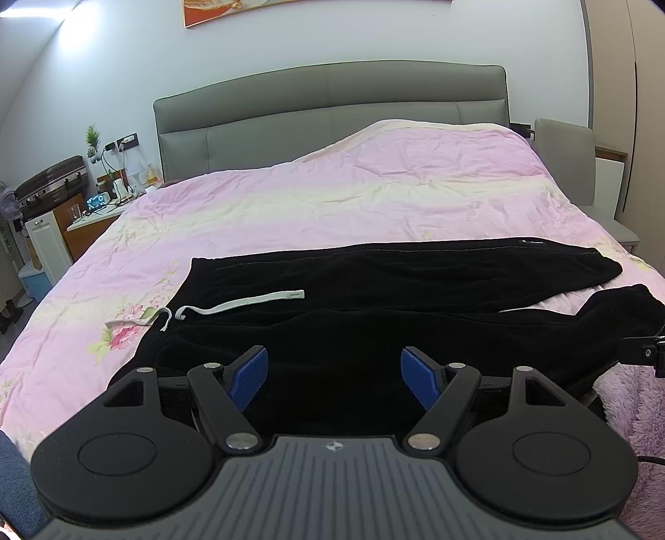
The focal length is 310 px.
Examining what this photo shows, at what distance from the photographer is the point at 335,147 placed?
4.213 feet

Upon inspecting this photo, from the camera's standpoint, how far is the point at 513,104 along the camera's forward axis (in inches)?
50.61

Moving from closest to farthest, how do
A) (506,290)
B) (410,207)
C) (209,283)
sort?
(506,290), (209,283), (410,207)

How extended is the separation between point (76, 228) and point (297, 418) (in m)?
1.749

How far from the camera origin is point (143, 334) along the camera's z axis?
1.497 ft

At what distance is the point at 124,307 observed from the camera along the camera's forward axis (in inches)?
20.77

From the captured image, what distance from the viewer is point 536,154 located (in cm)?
108.3

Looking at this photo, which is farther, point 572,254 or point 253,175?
point 253,175

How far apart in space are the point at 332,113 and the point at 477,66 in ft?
2.745

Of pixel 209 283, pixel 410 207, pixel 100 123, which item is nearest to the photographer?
pixel 209 283

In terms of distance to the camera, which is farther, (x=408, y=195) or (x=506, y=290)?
(x=408, y=195)

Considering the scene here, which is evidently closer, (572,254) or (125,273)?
(572,254)

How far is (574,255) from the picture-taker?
526 millimetres

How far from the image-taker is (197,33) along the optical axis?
1.153 meters

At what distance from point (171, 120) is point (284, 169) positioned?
810 mm

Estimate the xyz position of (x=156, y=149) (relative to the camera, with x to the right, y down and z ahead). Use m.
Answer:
(-1.018, -0.749, 1.468)

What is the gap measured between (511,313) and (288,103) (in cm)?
134.7

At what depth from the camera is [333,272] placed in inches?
22.33

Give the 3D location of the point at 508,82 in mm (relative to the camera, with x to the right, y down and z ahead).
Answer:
(972, -1073, 1234)

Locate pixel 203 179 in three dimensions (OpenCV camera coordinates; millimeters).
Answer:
(-506, -387, 1094)

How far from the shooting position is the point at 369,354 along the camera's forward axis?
1.228 ft

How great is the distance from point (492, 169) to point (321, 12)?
1.163 meters

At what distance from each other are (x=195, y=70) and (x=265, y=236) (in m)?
1.282
